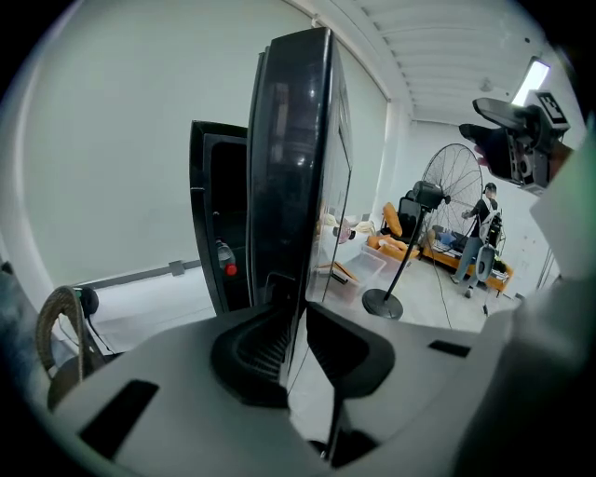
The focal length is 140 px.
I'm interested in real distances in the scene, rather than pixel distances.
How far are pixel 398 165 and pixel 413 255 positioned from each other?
4.839 ft

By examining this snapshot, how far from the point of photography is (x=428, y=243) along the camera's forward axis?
1951mm

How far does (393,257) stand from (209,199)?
177.2 centimetres

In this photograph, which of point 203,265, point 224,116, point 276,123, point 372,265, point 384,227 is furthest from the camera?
point 384,227

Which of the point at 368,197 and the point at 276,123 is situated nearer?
the point at 276,123

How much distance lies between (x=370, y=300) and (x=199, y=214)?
1.38 meters

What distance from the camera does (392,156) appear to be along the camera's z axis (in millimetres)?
1756

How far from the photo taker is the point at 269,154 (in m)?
0.08

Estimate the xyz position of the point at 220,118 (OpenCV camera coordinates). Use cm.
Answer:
(-40.0, -60.0, 53.4)

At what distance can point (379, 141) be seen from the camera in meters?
1.63

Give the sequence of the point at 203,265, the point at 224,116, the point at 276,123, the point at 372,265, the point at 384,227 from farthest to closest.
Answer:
1. the point at 384,227
2. the point at 372,265
3. the point at 224,116
4. the point at 203,265
5. the point at 276,123

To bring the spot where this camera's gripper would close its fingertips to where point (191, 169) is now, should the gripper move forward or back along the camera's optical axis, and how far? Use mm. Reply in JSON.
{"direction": "forward", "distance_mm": 65}

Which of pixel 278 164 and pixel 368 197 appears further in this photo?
pixel 368 197

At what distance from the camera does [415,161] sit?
7.206ft

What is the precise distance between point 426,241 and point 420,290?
3.976 ft

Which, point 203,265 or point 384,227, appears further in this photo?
point 384,227

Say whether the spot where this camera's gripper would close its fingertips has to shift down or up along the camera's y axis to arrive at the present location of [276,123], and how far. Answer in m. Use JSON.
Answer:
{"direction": "up", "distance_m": 0.126}

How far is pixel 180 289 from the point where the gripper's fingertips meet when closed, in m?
0.87

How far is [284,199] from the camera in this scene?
90 millimetres

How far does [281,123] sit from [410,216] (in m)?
2.55

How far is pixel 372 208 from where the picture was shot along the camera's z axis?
2.14 meters

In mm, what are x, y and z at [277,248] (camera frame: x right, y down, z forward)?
(-15, 8, 98)

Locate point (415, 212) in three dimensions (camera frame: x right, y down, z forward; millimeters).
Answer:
(1818, -371, 1807)

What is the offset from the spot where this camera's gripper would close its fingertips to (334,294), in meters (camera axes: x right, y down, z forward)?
(0.317, 0.477, 1.094)

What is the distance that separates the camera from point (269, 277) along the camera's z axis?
102 millimetres

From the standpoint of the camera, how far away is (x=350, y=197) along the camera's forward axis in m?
1.59
